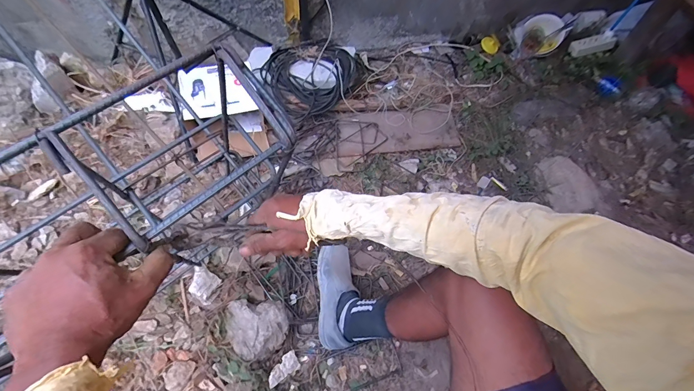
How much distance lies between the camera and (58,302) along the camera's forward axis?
9.95 inches

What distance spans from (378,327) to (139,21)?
124.1 centimetres

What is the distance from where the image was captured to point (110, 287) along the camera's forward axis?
273 millimetres

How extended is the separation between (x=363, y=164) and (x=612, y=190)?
816 mm

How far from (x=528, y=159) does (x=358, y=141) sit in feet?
1.855

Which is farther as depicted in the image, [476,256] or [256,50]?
[256,50]

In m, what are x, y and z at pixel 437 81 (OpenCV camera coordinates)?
(0.343, -0.432, 1.241)

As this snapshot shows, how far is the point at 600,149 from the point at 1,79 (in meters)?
1.964

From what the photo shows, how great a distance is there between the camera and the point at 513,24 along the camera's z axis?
1.223m

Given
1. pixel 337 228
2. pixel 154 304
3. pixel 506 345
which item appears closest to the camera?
pixel 337 228

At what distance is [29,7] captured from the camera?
104.6cm

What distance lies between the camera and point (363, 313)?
70.8 cm

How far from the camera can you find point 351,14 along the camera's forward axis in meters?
1.210

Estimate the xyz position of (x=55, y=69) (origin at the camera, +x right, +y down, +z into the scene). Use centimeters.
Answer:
(-93.3, -40.3, 105.1)

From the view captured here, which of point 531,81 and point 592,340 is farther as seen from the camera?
point 531,81

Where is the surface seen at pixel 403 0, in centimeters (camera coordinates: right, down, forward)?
(20.9, -72.3, 121.8)

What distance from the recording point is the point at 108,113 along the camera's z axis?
3.426 feet

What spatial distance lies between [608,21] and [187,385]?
1.873 m

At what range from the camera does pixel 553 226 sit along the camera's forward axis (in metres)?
0.288

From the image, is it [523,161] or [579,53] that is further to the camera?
[579,53]

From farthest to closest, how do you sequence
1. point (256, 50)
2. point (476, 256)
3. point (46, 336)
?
point (256, 50)
point (476, 256)
point (46, 336)

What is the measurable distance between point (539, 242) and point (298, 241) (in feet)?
0.846

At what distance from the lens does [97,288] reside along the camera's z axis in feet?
0.867
